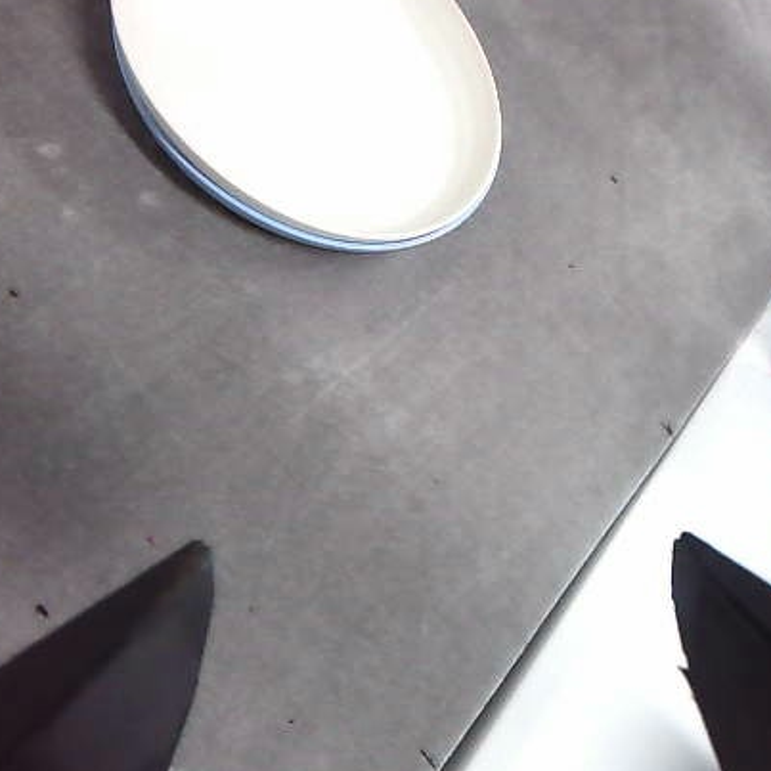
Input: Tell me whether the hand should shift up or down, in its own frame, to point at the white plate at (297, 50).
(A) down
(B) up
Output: (B)
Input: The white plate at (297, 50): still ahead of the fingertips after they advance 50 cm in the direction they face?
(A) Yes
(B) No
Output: (B)
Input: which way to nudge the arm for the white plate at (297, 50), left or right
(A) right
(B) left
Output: (B)
